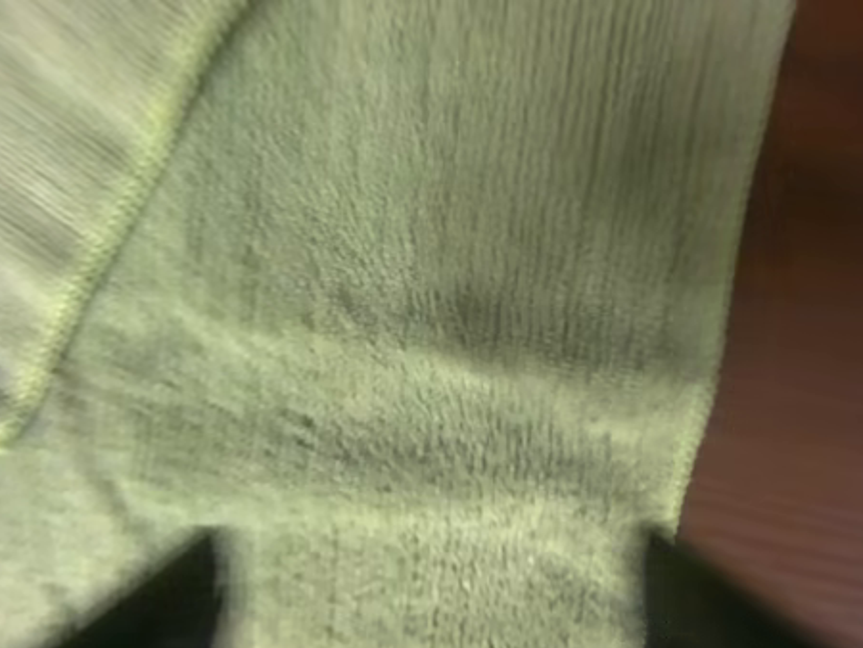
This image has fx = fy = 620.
### Lateral offset direction of the cloth at column 277, row 259 relative to the TCP: left or right?
Left

### 20cm forward along the gripper axis — would that still leave it short of the cloth at column 277, row 259? Write 1 for yes and 0 for no.
0

### tell me up or down in the wrist image to point at the cloth at column 277, row 259
Up

